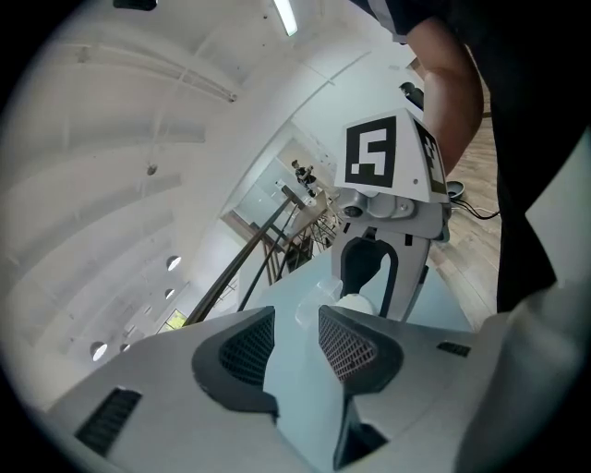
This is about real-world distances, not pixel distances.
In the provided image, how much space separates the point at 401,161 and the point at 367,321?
0.113 m

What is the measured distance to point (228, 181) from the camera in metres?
3.116

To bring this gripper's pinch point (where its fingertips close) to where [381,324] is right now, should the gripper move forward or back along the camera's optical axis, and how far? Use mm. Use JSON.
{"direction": "back", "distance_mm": 55}

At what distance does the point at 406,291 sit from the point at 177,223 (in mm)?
5497

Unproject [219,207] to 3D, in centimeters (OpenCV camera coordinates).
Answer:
(-207.9, -81.6, 350.5)

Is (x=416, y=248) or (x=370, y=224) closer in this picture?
(x=416, y=248)

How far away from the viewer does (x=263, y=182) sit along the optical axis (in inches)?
181.04

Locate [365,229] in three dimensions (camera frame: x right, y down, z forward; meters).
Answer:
(0.074, -0.008, 0.138)

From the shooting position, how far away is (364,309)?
0.125m

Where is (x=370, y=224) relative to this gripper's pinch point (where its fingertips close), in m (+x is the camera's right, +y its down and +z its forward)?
(0.069, -0.067, 0.022)

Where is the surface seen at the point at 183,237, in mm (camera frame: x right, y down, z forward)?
(-3916, 26, 4120)

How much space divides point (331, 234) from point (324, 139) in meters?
2.180

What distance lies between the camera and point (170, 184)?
9.002ft

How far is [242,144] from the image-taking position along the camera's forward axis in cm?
265.9

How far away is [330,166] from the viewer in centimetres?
384.4

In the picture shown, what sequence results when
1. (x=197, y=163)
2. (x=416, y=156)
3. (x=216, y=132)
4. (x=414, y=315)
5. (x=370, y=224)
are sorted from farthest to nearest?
(x=197, y=163)
(x=216, y=132)
(x=414, y=315)
(x=370, y=224)
(x=416, y=156)

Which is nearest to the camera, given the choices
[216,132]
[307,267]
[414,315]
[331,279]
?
[331,279]

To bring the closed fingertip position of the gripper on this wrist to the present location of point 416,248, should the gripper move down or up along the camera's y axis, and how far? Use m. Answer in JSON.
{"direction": "up", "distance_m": 0.044}

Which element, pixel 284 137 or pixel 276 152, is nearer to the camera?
pixel 284 137

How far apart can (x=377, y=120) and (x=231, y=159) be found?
11.788ft

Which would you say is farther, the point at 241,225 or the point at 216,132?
the point at 241,225

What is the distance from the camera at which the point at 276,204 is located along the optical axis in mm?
4912

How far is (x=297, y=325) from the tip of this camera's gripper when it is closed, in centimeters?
38.5

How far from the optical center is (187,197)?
3.359 metres

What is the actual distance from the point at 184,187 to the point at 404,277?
472.5 centimetres

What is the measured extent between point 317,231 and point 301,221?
44.3cm

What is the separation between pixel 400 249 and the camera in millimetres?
111
